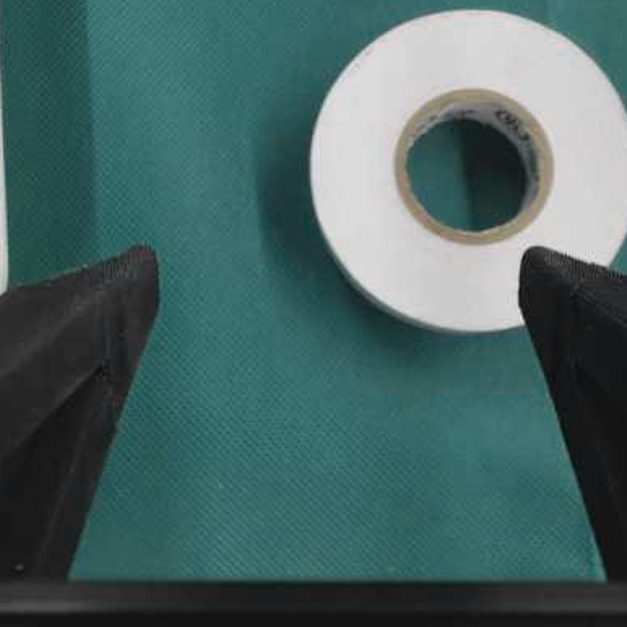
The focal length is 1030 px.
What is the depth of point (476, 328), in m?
0.233
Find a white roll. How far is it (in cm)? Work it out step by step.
Pixel: (497, 69)
Edge pixels: (337, 259), (602, 73)
Size in pixels = √((602 − 337)² + (259 − 73)²) = 324 px
Physical size ≈ 7.6 cm
Depth = focal length × physical size ÷ size in pixels = 1030 × 7.6 ÷ 324 = 24.2 cm
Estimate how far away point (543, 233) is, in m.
0.235
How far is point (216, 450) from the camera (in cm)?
24.4
